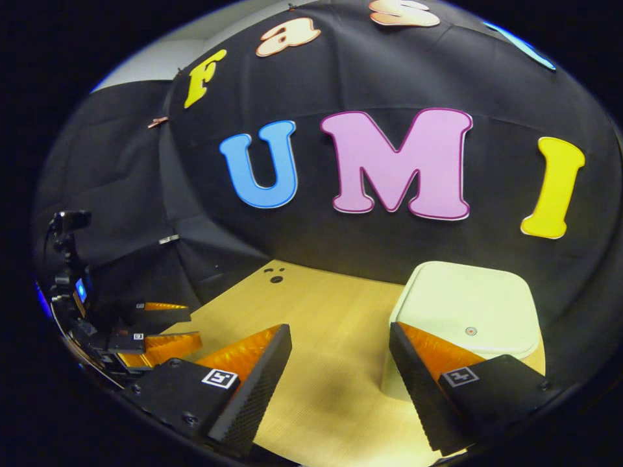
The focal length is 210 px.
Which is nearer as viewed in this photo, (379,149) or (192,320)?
(379,149)

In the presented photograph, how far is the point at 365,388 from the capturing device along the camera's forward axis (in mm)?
312

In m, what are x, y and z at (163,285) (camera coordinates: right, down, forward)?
(-0.742, 0.275, 0.820)

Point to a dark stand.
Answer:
(70, 259)

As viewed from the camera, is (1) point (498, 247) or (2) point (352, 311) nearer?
(1) point (498, 247)

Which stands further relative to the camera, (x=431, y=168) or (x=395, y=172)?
(x=395, y=172)

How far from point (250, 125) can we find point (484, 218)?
703 millimetres

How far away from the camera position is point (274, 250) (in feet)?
2.877

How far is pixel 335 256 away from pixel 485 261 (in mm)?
486

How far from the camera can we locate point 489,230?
1.209 feet

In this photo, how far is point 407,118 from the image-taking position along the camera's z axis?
35.1cm

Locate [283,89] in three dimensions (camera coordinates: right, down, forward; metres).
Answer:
(-0.092, -0.449, 0.445)

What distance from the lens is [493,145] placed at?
272 mm

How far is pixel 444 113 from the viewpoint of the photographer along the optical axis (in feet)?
0.983

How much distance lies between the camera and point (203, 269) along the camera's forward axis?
963mm

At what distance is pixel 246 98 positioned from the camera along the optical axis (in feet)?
1.650

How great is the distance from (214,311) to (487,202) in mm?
898

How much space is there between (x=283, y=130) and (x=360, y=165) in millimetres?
242

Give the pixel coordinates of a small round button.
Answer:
(471, 330)

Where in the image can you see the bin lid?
[474, 305]
